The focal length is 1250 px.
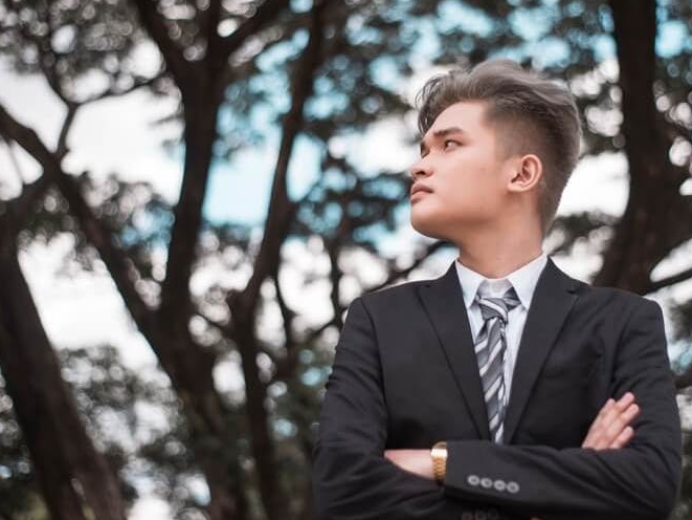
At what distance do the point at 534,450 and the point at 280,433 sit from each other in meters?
6.06

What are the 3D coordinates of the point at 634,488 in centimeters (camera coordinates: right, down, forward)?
(41, 33, 178)

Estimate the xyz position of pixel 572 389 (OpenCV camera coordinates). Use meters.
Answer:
(0.35, 0.20, 1.90)

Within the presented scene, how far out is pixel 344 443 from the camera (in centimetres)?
189

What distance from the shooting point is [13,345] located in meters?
5.79

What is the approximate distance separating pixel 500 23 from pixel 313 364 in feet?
8.12

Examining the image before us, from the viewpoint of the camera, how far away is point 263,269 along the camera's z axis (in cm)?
623

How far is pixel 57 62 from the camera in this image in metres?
7.33

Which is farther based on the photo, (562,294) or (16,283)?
(16,283)

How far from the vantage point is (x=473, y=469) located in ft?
5.82

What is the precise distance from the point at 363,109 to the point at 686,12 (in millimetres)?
2183

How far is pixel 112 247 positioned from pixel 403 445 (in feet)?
15.1

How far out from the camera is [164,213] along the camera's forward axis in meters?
7.99

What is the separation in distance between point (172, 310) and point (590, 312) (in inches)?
178

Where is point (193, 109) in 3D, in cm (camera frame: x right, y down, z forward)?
(-78, -76, 638)

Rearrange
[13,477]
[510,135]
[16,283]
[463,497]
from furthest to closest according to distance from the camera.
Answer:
[13,477] > [16,283] > [510,135] > [463,497]

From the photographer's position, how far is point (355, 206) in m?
7.96

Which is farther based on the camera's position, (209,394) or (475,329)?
(209,394)

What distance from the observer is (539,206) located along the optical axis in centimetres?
215

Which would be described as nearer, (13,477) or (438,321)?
(438,321)

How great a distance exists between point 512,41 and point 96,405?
3.43 metres

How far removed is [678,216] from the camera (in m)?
5.45

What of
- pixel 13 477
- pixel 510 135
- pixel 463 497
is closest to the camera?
pixel 463 497
